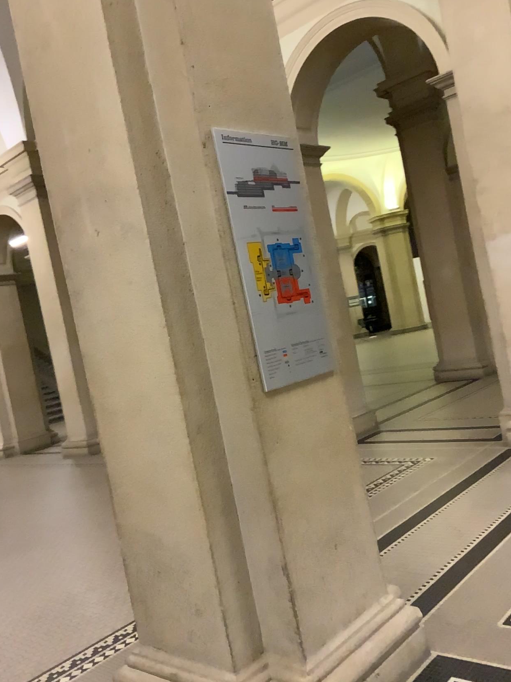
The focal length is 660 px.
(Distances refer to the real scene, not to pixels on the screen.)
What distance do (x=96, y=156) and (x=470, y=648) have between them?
2327 millimetres

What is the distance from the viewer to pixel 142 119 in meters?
2.23

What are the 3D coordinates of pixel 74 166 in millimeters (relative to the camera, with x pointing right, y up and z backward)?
(-664, 640, -2417)

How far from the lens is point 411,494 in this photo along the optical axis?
181 inches

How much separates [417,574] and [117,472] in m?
1.68

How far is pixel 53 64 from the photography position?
240 centimetres

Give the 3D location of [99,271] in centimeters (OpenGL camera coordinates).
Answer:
(-57, 25, -242)

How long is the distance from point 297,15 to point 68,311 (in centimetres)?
148

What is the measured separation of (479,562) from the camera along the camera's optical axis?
332 cm

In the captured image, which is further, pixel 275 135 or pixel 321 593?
pixel 275 135

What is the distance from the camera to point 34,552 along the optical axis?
16.2 feet

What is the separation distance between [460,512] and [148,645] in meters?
2.26

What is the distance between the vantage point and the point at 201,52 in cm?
226

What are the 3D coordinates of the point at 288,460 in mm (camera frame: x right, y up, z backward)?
(113, -416, -2301)

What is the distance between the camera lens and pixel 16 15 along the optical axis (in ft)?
8.28

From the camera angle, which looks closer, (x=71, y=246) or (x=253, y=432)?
(x=253, y=432)

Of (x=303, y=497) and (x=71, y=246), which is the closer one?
(x=303, y=497)

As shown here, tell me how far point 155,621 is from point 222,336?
1.14 m

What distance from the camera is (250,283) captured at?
7.41 ft

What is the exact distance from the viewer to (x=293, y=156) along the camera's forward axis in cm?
251

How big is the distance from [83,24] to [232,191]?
30.4 inches
